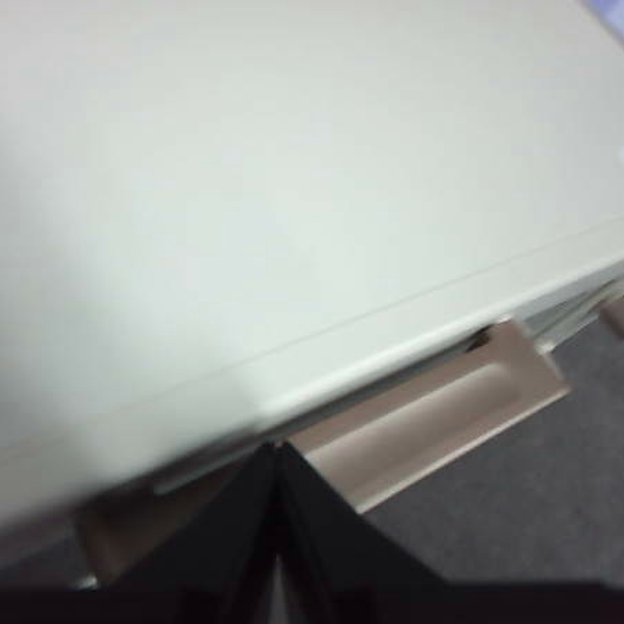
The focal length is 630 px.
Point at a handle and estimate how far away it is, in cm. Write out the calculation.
Location: (433, 420)
Opposite edges: (410, 379), (453, 458)
Apparent size = sqrt((453 - 410)^2 + (458 - 379)^2) = 90 px
True size ≈ 2.3 cm
Depth = focal length * true size / apparent size = 630 * 2.3 / 90 = 16.1 cm
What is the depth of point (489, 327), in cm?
18.6
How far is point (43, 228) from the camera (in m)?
0.147
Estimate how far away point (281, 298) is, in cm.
15.5
